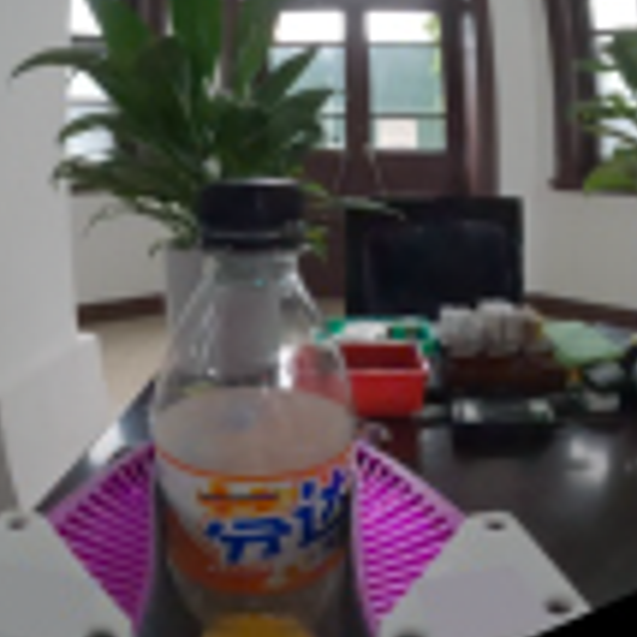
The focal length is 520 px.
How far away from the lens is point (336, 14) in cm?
335.7

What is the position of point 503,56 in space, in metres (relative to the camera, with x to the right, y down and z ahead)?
(1.304, -1.693, 3.033)

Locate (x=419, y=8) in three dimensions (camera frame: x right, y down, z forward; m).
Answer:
(0.824, -2.247, 3.328)

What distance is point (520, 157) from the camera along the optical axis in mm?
3237

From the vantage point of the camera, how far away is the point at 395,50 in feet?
11.246

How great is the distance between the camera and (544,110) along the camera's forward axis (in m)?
3.115

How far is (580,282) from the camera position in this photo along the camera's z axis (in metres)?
3.277

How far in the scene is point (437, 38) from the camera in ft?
11.145

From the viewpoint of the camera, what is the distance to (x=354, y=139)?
365.3 cm

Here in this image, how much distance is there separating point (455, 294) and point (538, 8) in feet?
9.973

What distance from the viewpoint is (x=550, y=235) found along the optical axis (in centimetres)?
340.1

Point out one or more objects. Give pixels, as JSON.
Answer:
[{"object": "dark table", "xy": [598, 497]}, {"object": "clear plastic bottle", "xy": [253, 467]}, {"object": "green potted plant", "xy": [205, 98]}]

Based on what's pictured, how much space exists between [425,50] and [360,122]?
75.0cm
